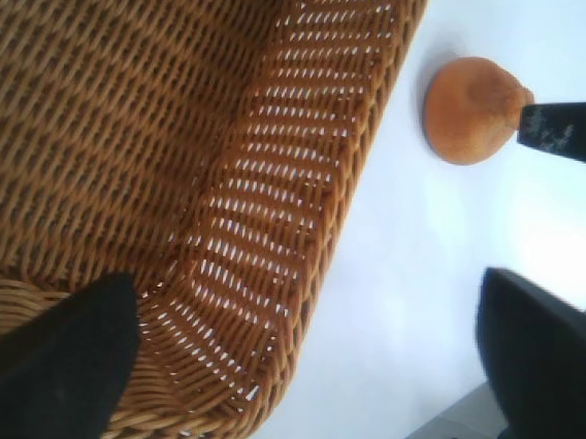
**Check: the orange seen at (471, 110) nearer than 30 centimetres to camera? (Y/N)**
N.

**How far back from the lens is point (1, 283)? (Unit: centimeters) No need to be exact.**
22 centimetres.

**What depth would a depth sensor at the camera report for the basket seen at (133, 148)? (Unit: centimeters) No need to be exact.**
26 centimetres.

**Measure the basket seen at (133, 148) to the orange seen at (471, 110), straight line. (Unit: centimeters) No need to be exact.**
25 centimetres.

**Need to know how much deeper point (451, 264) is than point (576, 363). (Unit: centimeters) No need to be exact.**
38 centimetres.

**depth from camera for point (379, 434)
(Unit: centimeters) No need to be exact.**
44 centimetres.

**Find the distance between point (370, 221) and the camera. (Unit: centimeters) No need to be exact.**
39 centimetres.

